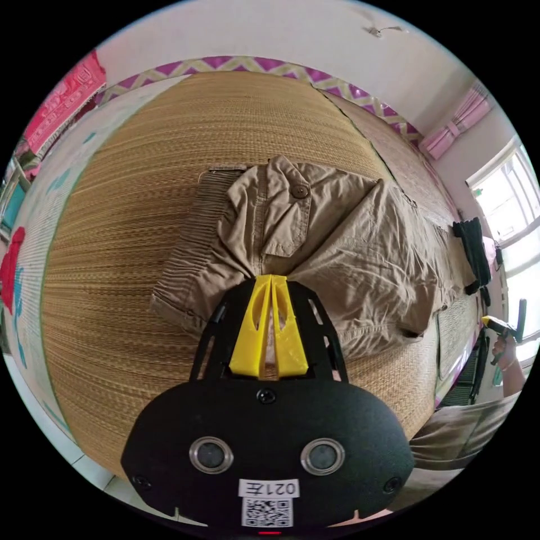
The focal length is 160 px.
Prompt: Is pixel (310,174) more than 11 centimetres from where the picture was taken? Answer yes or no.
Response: yes

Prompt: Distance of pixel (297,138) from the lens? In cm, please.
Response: I'd say 35.1 centimetres.

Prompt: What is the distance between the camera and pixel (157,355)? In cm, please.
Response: Around 17.1 centimetres.

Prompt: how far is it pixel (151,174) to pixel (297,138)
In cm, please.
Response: Around 39.1 centimetres.

